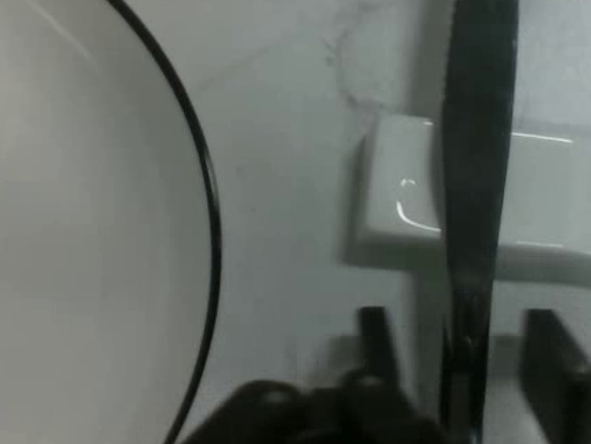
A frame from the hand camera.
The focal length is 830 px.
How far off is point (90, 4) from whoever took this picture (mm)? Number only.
215
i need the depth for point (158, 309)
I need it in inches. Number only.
8.1
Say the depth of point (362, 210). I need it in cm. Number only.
20.3
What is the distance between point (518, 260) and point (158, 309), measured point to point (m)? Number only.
0.089
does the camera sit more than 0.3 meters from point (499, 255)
No.
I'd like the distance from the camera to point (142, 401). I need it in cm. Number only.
20.2
